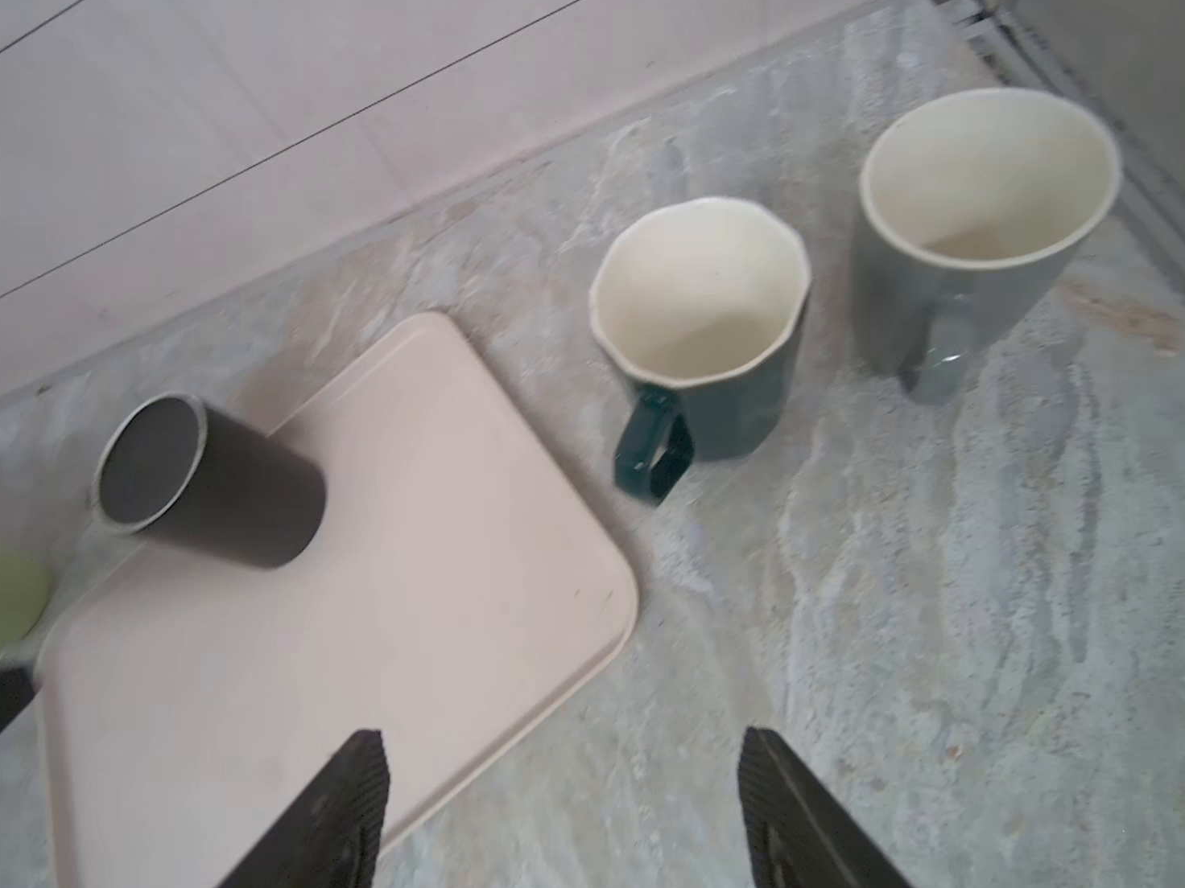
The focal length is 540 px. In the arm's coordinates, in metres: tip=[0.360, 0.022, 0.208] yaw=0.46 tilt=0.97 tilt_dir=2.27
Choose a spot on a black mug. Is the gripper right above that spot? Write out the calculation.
Black mug: at (203, 487)
Spot straight below the gripper: (684, 749)
Gap right in the picture ~ -0.235 m
Gap up in the picture ~ 0.122 m
Picture right, in the arm's axes = (cos(yaw), sin(yaw)) = (cos(0.46), sin(0.46)) = (0.896, 0.444)
Picture up, in the arm's axes = (-sin(yaw), cos(yaw)) = (-0.444, 0.896)
Move = gap right * picture right + gap up * picture up = -0.235 * (0.896, 0.444) + 0.122 * (-0.444, 0.896) = (-0.265, 0.005) m
Goal = tip + move = (0.360, 0.022) + (-0.265, 0.005) = (0.095, 0.027) m
Length of the move = sqrt((-0.265)**2 + 0.005**2) = 0.265 m
Lined up (within 0.02 m)? 0.265 >= 0.02, so no
